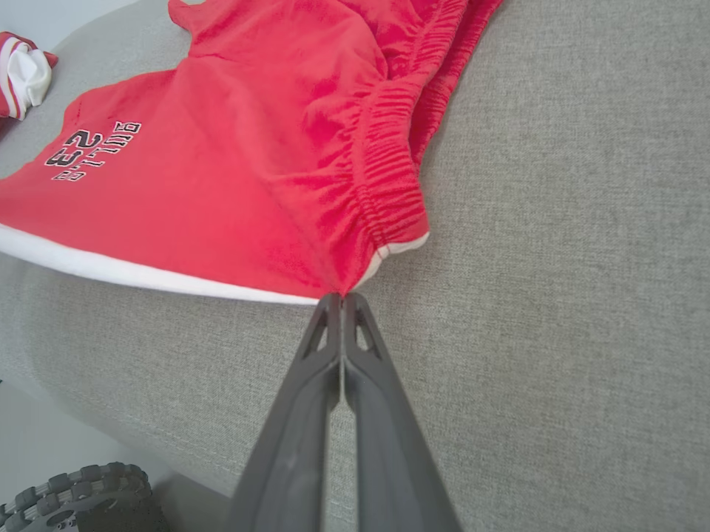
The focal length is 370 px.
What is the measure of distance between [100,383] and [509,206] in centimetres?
23.9

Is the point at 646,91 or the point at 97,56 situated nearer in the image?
the point at 646,91

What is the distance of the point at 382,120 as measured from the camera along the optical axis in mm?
151

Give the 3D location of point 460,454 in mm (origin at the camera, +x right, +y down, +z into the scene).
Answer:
(37, 66, 127)

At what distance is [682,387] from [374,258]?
0.346ft

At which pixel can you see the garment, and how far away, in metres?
[214, 170], 0.184 metres

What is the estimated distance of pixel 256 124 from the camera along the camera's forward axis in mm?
180

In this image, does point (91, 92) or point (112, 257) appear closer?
point (112, 257)

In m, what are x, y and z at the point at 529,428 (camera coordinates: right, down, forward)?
(0.058, 0.054, 0.121)

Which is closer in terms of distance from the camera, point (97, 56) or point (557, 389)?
point (557, 389)

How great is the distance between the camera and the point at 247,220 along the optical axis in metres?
0.165

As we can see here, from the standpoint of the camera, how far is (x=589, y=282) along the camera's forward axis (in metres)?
0.128

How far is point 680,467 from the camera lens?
0.103 meters

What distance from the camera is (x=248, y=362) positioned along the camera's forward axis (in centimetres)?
17.1

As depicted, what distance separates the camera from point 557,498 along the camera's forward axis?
11.4 centimetres

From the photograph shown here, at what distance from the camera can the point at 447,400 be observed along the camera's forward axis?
0.439 feet

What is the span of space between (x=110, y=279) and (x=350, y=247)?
0.114m

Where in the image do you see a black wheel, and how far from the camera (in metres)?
(81,494), 0.368 metres

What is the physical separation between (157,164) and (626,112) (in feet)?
0.733
